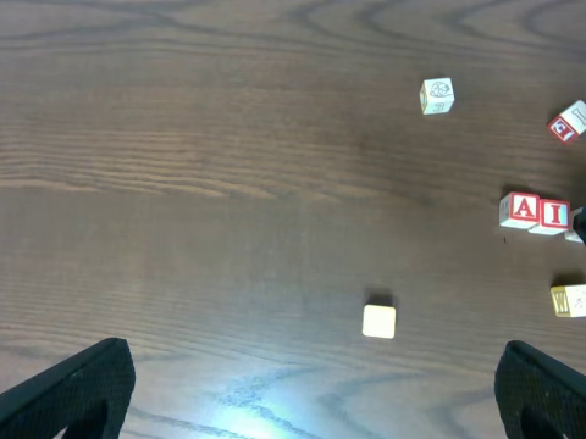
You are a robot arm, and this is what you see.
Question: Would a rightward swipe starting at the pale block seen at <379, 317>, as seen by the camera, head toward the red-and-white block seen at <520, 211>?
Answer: yes

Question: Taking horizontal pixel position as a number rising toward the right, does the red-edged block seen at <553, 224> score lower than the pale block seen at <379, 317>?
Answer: no

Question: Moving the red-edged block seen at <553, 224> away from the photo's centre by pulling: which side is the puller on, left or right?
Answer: right

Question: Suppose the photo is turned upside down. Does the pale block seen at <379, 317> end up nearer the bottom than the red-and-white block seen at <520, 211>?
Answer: no

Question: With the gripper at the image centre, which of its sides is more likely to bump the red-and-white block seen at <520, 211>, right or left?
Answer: right

